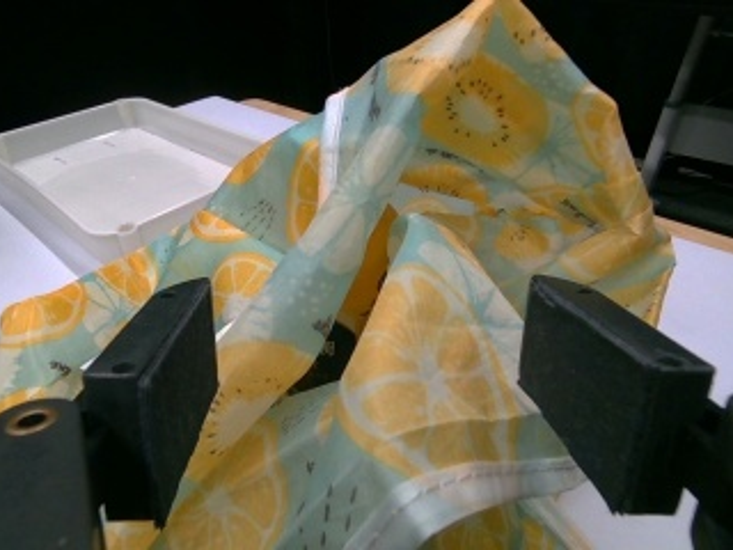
Query: Locate the bag and estimate the distance from the camera (meters). (Use "null" if it's out of view.)
Result: <450, 173>, 0.19 m
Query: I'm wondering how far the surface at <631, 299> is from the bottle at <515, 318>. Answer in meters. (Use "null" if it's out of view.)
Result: null
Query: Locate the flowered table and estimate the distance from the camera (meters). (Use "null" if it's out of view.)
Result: null
Query: Check if the surface at <431, 83> is closer to camera than the surface at <560, 399>. Yes or no?
Result: no
